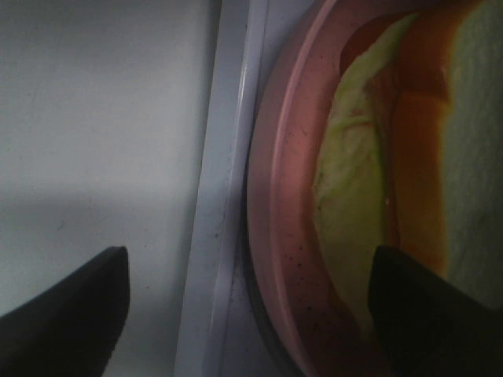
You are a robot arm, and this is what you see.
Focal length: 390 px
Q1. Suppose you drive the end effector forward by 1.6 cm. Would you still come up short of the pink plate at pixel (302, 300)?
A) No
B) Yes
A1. B

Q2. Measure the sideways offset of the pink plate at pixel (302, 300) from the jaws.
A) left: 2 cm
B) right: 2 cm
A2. B

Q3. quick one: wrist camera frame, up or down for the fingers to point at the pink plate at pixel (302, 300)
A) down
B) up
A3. A

